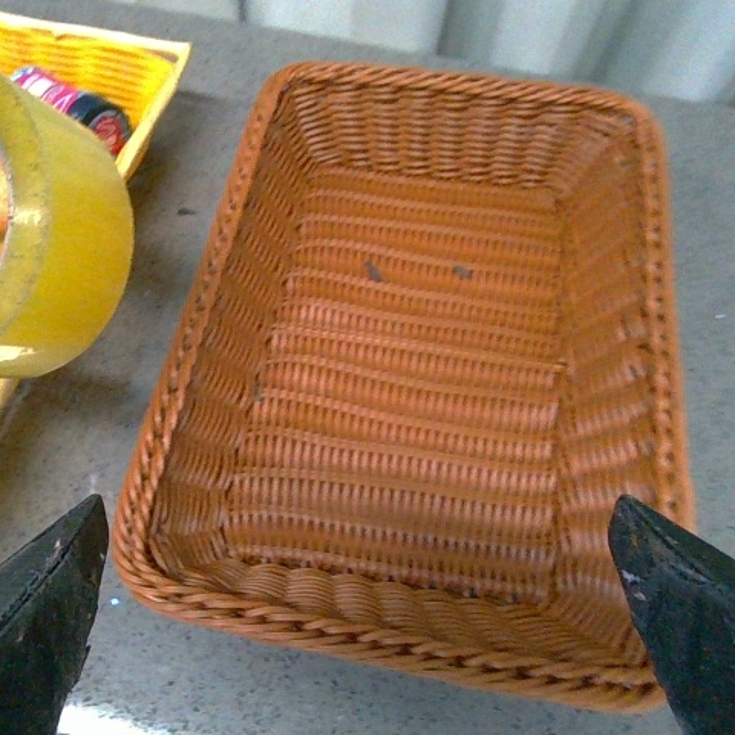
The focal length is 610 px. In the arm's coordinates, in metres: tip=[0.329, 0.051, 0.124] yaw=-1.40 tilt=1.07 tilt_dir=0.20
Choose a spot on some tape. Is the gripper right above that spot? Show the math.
Tape: at (35, 230)
Going straight down, the gripper lands at: (330, 643)
Offset right in the picture ≈ -0.090 m
Offset up in the picture ≈ 0.102 m
Picture right, in the arm's axes = (cos(yaw), sin(yaw)) = (cos(-1.40), sin(-1.40)) = (0.170, -0.985)
Picture up, in the arm's axes = (-sin(yaw), cos(yaw)) = (0.985, 0.170)
Move = offset right × picture right + offset up × picture up = -0.090 × (0.170, -0.985) + 0.102 × (0.985, 0.170) = (0.085, 0.106) m
Target = tip + move = (0.329, 0.051) + (0.085, 0.106) = (0.414, 0.157) m
Distance to move = √(0.085² + 0.106²) = 0.136 m
Lined up (within 0.02 m)? 0.136 ≥ 0.02, so no
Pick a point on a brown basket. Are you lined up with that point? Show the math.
Brown basket: at (418, 352)
Going straight down, the gripper lands at: (330, 643)
Offset right in the picture ≈ 0.055 m
Offset up in the picture ≈ 0.162 m
Picture right, in the arm's axes = (cos(yaw), sin(yaw)) = (cos(-1.40), sin(-1.40)) = (0.170, -0.985)
Picture up, in the arm's axes = (-sin(yaw), cos(yaw)) = (0.985, 0.170)
Move = offset right × picture right + offset up × picture up = 0.055 × (0.170, -0.985) + 0.162 × (0.985, 0.170) = (0.169, -0.027) m
Target = tip + move = (0.329, 0.051) + (0.169, -0.027) = (0.498, 0.024) m
Distance to move = √(0.169² + (-0.027)²) = 0.171 m
Lined up (within 0.02 m)? 0.171 ≥ 0.02, so no
